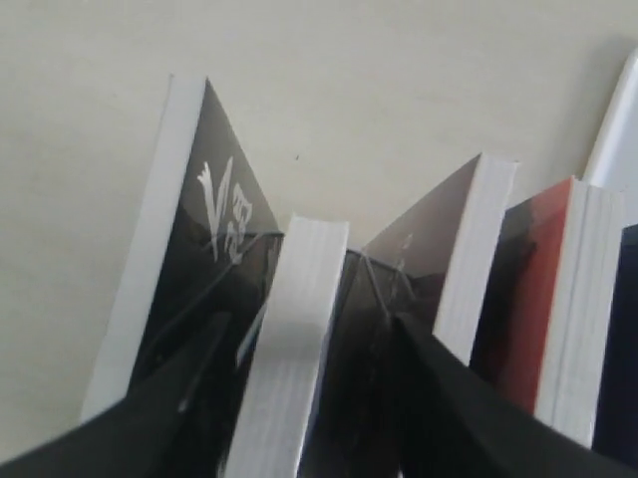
### If I'm looking through this camera, how far away is point (495, 25)?
404 mm

### Compare point (603, 301) with point (95, 15): which one is closer to the camera?
point (603, 301)

### Range to point (149, 331)?
134 mm

### Which one is closer up, point (405, 385) or point (289, 98)?
point (405, 385)

### Please determine how far apart point (603, 301) and point (405, 385) are.
69 mm

### What's the depth of point (274, 307) in this frame?
126 mm

### I need the actual distance from point (289, 98) to point (149, 331), not the on-screen one.
279 mm

